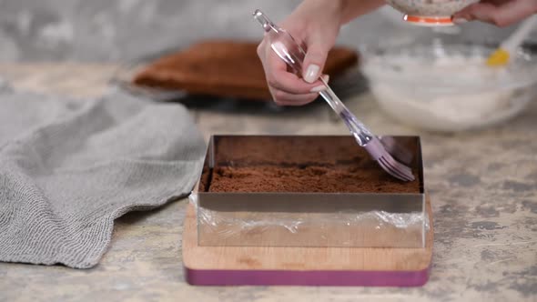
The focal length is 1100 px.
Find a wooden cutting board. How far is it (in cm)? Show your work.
Position in the image: (303, 263)
Edges: (183, 259), (430, 265)
Size in the image = sqrt((430 - 183)^2 + (265 - 259)^2) = 247 px
Actual size: about 21.2 cm
Distance = focal length * actual size / size in the image = 1100 * 21.2 / 247 = 94.4 cm
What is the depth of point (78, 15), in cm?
164.5
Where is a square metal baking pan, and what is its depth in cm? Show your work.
Position in the image: (305, 206)
Edges: (190, 197), (425, 217)
Size in the image = sqrt((425 - 190)^2 + (217 - 197)^2) = 236 px
Actual size: about 20.6 cm
Distance = focal length * actual size / size in the image = 1100 * 20.6 / 236 = 96.0 cm
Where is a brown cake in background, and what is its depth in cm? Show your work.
Position in the image: (224, 70)
Edges: (135, 75), (357, 61)
Size in the image = sqrt((357 - 135)^2 + (75 - 61)^2) = 222 px
Actual size: about 28.4 cm
Distance = focal length * actual size / size in the image = 1100 * 28.4 / 222 = 140.7 cm
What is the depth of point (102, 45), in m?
1.666
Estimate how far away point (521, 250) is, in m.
0.999
